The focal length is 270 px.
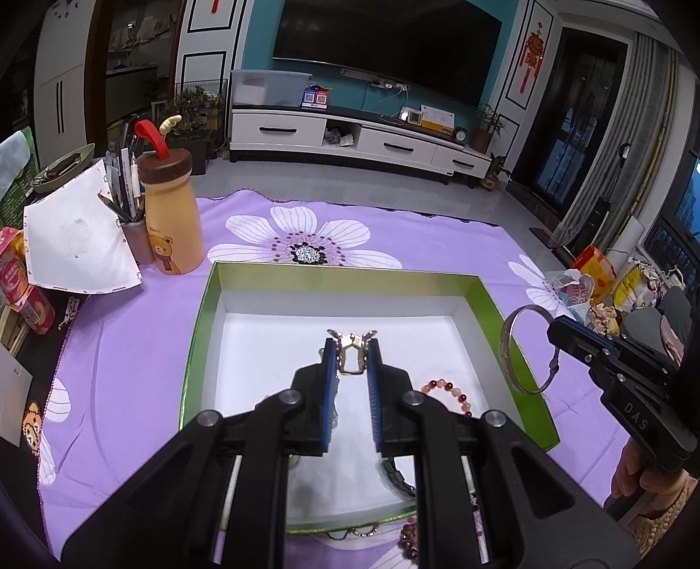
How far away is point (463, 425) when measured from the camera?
0.065 m

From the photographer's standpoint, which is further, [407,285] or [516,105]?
[516,105]

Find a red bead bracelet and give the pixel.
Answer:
(451, 390)

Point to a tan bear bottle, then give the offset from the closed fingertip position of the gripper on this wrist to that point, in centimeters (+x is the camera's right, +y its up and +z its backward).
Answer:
(171, 215), offset (-19.0, 10.1, -10.5)

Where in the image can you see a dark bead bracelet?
(409, 539)

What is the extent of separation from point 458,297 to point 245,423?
0.937ft

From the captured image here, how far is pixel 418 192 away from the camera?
5.758 ft

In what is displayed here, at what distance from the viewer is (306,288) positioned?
25.2 cm

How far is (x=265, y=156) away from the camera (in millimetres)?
1602

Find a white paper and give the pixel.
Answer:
(75, 245)

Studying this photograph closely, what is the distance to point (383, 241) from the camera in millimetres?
423

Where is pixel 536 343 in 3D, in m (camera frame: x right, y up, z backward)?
(0.282, -0.100, -0.327)

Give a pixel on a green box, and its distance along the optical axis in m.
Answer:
[206, 315], 0.188 m

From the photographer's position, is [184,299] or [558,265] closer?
[184,299]

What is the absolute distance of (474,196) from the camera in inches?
80.79

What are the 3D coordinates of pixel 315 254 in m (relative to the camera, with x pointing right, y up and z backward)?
(-0.047, 0.032, -0.366)

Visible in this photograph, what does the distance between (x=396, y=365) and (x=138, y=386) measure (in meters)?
0.258

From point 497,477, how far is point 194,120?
78.08 inches

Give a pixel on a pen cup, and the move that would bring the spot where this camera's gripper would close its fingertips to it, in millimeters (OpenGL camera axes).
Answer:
(131, 228), offset (-257, 93, -106)

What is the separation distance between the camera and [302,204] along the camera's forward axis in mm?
452

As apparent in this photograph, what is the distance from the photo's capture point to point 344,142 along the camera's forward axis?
1.683 m

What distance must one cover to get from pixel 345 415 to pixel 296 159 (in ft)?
5.775

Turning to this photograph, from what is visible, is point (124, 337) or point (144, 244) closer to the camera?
point (124, 337)
